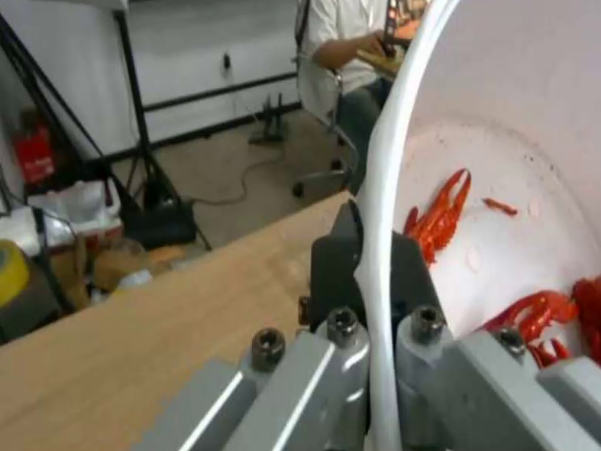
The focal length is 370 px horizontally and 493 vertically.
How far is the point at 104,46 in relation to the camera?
8.290 ft

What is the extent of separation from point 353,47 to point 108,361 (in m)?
1.492

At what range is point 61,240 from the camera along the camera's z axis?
149.6 centimetres

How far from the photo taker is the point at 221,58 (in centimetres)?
298.2

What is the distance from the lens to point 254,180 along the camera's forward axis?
262.7cm

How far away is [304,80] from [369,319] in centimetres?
210.4

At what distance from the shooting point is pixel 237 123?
3.156 meters

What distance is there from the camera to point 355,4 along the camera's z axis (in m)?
1.948

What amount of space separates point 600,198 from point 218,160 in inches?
107.84

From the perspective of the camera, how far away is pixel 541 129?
215mm

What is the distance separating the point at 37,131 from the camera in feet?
7.734

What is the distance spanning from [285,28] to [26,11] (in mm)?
1758

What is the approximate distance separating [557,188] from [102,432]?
504 mm

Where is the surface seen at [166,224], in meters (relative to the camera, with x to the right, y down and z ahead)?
(-0.687, -0.004, 1.965)

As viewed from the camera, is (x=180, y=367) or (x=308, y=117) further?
(x=308, y=117)

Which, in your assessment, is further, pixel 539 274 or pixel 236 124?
pixel 236 124

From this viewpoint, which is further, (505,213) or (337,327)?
(505,213)

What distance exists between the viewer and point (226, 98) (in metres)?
3.053

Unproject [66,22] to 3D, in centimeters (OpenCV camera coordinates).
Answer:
(-143.3, -93.3, 237.6)

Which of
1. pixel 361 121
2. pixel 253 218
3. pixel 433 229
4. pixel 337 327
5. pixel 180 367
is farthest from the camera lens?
pixel 253 218

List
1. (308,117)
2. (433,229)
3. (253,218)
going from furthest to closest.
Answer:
1. (308,117)
2. (253,218)
3. (433,229)

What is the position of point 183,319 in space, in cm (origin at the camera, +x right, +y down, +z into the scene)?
(-17.7, 10.8, 57.9)

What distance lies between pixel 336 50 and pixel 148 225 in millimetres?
1143
